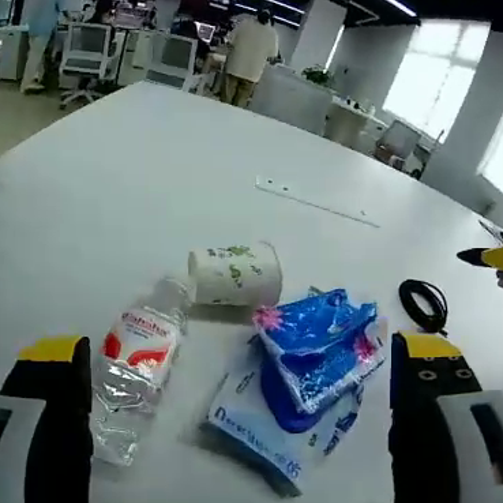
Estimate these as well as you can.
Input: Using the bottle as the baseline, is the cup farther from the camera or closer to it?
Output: Farther.
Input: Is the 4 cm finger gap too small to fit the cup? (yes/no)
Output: Yes.
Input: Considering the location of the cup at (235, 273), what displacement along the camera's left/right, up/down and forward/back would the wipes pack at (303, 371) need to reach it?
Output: 5.9 cm to the left; 8.1 cm up; 4.4 cm forward.
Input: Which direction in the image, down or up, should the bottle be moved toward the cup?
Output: Up.
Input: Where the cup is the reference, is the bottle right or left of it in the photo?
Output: Left.
